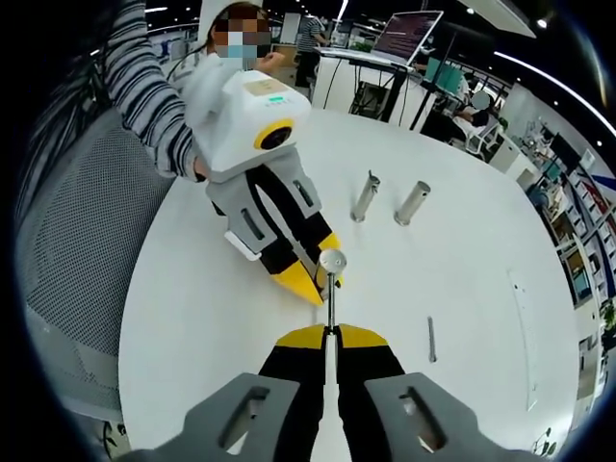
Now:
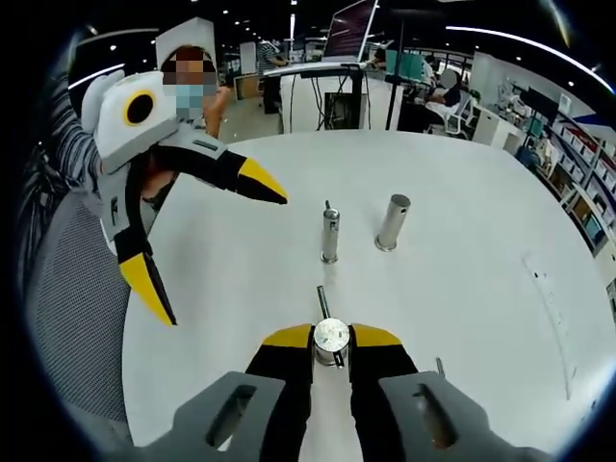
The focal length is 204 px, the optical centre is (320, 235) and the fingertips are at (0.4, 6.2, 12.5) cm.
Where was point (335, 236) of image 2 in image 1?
[370, 199]
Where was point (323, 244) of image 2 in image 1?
[358, 203]
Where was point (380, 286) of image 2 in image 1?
[394, 250]
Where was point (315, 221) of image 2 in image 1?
[348, 186]
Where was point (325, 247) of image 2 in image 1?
[358, 206]
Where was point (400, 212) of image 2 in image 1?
[421, 195]
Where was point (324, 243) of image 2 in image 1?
[359, 202]
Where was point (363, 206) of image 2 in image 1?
[388, 186]
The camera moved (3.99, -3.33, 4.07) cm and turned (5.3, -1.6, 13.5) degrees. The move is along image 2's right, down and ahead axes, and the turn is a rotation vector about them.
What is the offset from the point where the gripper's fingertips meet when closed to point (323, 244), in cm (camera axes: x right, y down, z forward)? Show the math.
Same point in image 1: (358, 203)
Lens distortion: small
Corrected for the turn = (358, 203) rotated by (-5.3, 1.6, -13.5) degrees = (357, 213)
Parallax in x = 357 − 323 = 34 px
Pixels from centre = 357 − 320 = 37 px
Depth = (focal length × move right − pixels from centre × move ahead) ÷ parallax = (204 × 3.99 − 37 × 4.07) ÷ 34 = (813.96 − 150.59) ÷ 34 = 663.37 ÷ 34 = 19.5 cm
Right of the camera = (x − centre x) × depth ÷ focal length = (323 − 320) × 19.5 ÷ 204 = 0.3 cm
Down from the camera = (y − centre y) × depth ÷ focal length = (244 − 235) × 19.5 ÷ 204 = 0.9 cm
From the fingertips = (right, down, depth) − fingertips = (0.3, 0.9, 19.5) − (0.4, 6.2, 12.5) = (-0.1, -5.3, 7.0) cm
Between the fingers? no
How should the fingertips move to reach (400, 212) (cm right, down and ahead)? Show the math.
Same point in image 1: (421, 195)
Lens distortion: too large to triangulate
Estimated depth ≈ 17.6 cm
Right of the camera ≈ 7.3 cm
Down from the camera ≈ -2.1 cm
From the fingertips = (right, down, depth) − fingertips = (7.3, -2.1, 17.6) − (0.4, 6.2, 12.5) = (6.9, -8.3, 5.1) cm
Between the fingers? no
